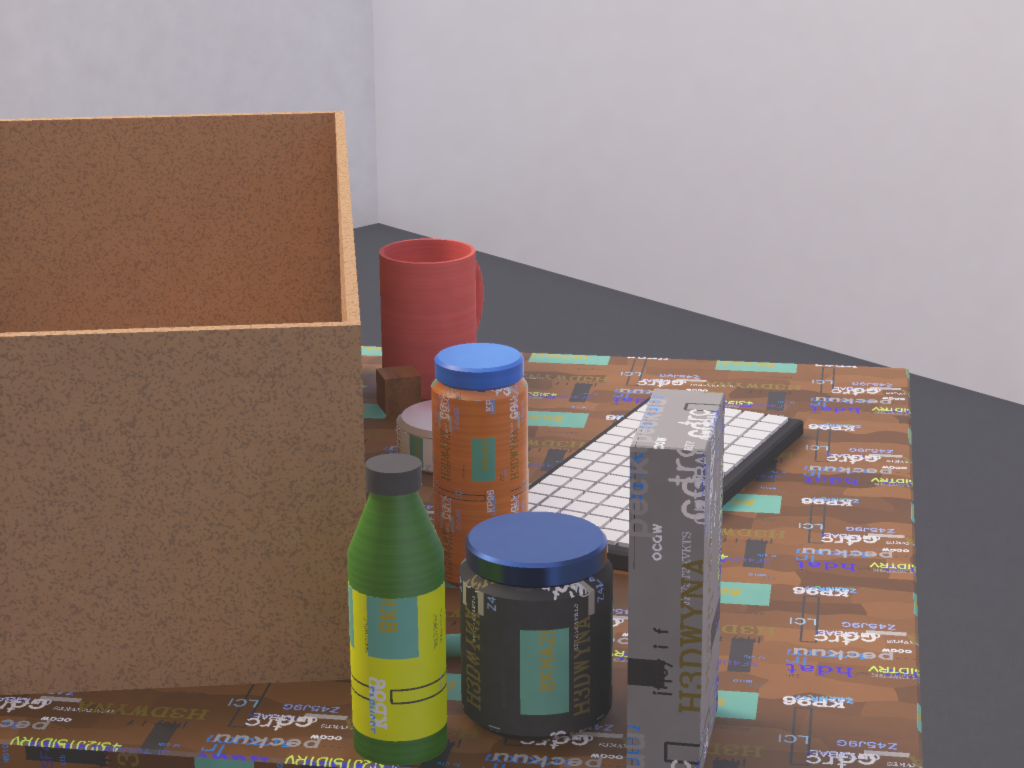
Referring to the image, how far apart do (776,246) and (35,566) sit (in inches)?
148.69

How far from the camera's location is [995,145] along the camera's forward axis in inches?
175.40

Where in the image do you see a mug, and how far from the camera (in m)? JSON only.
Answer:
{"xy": [427, 302], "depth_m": 1.793}

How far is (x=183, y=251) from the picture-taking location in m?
1.849

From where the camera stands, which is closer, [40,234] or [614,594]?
[614,594]

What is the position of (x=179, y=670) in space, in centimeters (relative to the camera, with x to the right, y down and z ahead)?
(-19.6, 16.9, 132.1)

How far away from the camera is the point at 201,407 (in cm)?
127.1

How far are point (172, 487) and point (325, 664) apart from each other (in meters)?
0.143

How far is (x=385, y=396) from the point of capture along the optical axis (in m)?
1.778

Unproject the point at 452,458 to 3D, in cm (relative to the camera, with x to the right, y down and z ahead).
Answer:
(-3.8, 4.7, 142.5)

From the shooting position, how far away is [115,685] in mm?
1321

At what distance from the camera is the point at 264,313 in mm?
1872

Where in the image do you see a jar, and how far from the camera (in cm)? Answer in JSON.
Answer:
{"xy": [536, 625], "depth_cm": 122.8}

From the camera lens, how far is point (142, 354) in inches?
49.53

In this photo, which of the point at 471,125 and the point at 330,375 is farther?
the point at 471,125

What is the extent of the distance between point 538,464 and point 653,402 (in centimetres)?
46.4

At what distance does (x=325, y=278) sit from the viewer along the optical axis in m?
1.867

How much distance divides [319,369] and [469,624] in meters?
0.167

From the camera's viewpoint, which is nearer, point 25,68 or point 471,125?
point 25,68
